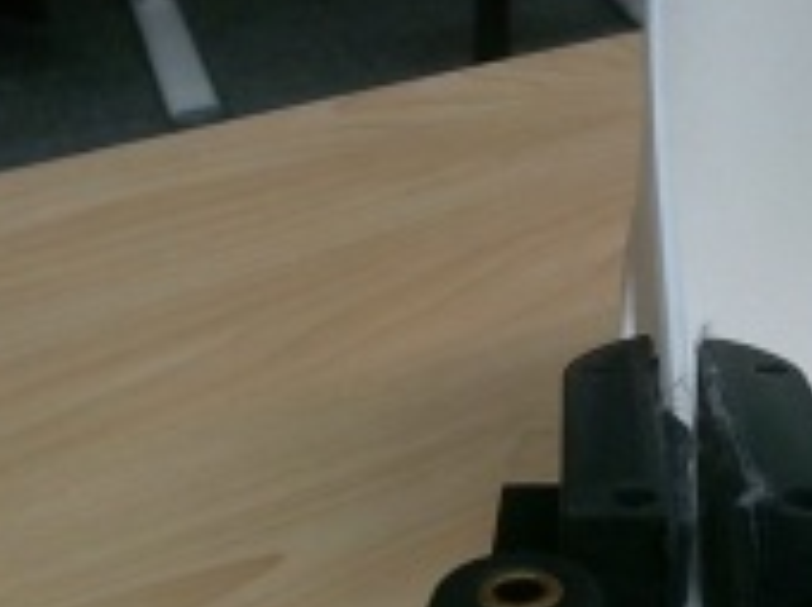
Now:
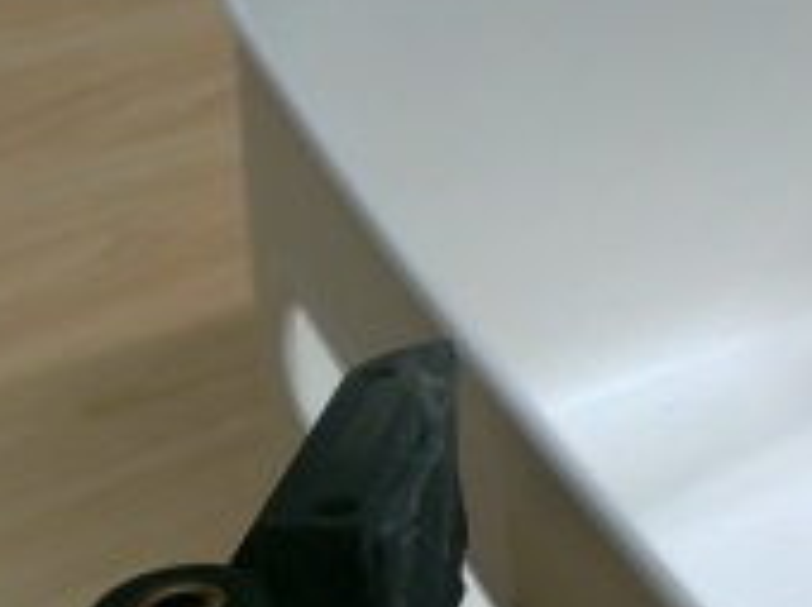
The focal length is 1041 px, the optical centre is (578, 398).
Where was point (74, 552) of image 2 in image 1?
out of view
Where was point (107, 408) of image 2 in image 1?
out of view
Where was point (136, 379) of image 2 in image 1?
out of view
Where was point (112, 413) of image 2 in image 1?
out of view
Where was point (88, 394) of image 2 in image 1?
out of view
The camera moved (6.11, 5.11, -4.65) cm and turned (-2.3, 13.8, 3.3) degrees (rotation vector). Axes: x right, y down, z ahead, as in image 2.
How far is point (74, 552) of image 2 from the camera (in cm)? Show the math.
In image 1: out of view, so can't triangulate
Estimated depth ≈ 24.3 cm
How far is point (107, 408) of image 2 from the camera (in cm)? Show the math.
In image 1: out of view, so can't triangulate
Estimated depth ≈ 27.3 cm
